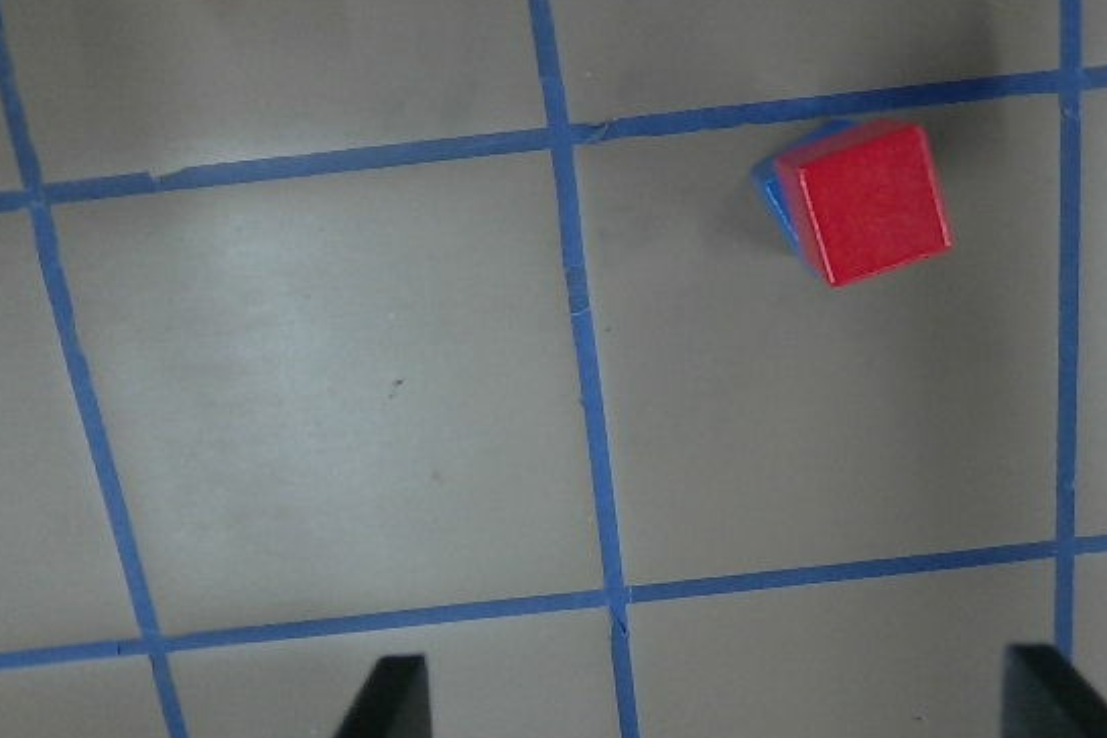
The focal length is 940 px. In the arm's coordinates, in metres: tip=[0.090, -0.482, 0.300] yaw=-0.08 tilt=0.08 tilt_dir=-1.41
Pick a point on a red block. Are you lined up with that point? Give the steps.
Red block: at (864, 198)
Going straight down, the gripper lands at: (652, 329)
Error right in the image ≈ 0.078 m
Error up in the image ≈ 0.066 m
Image right, in the arm's axes = (cos(yaw), sin(yaw)) = (cos(-0.08), sin(-0.08)) = (0.997, -0.080)
Image up, in the arm's axes = (-sin(yaw), cos(yaw)) = (0.080, 0.997)
Move = error right × image right + error up × image up = 0.078 × (0.997, -0.080) + 0.066 × (0.080, 0.997) = (0.083, 0.060) m
New position = tip + move = (0.090, -0.482) + (0.083, 0.060) = (0.173, -0.422) m
Distance to move = √(0.083² + 0.060²) = 0.102 m
Lined up (within 0.02 m)? 0.102 ≥ 0.02, so no
